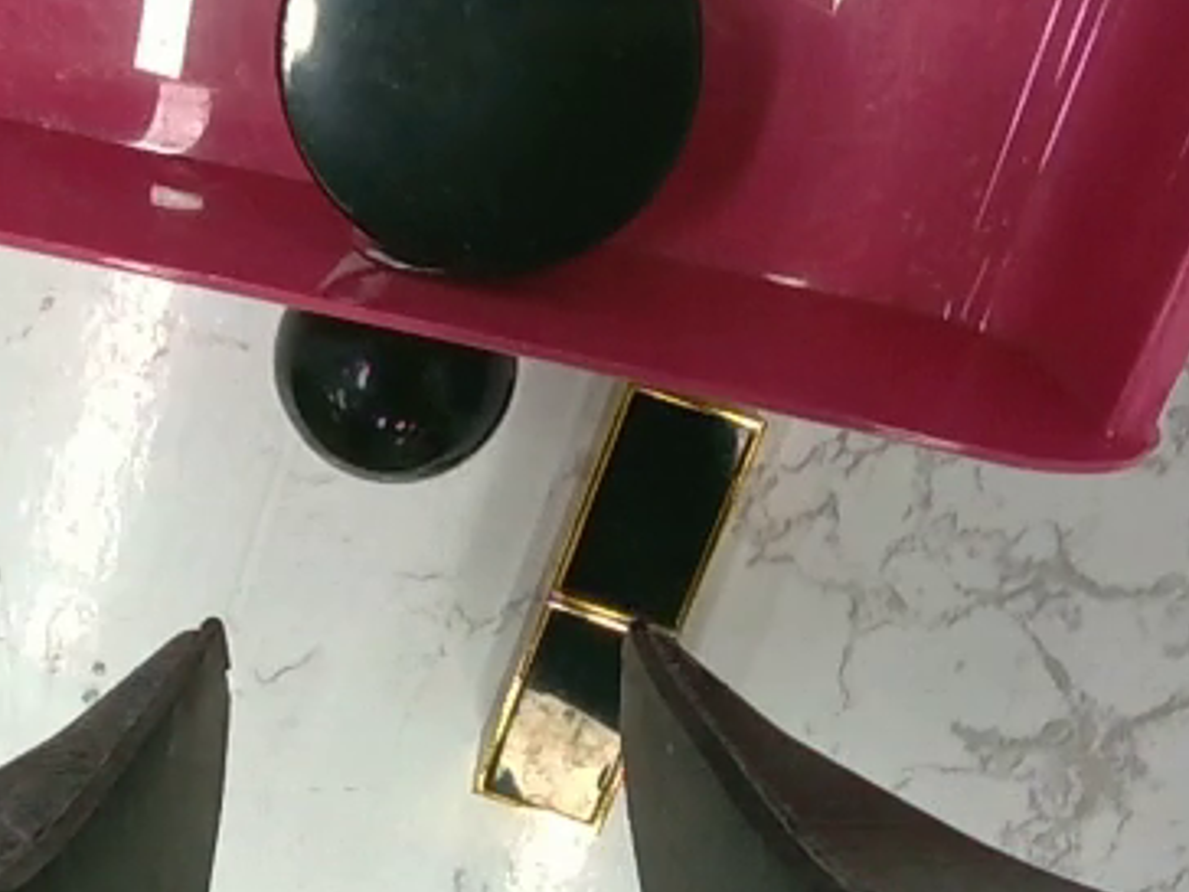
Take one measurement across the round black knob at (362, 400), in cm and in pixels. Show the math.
Actual size ≈ 2.7 cm
Opposite edges: (280, 383), (494, 428)
Size in pixels = √((494 − 280)² + (428 − 383)²) = 219 px
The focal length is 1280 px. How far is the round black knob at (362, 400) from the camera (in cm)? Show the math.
Distance from the camera = focal length × actual size / size in pixels = 1280 × 2.7 / 219 = 15.8 cm
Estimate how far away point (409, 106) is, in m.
0.134
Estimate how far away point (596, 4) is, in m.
0.129
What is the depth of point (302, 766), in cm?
23.7
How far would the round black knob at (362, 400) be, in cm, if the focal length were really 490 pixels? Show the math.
Distance from the camera = focal length × actual size / size in pixels = 490 × 2.7 / 219 = 6.0 cm
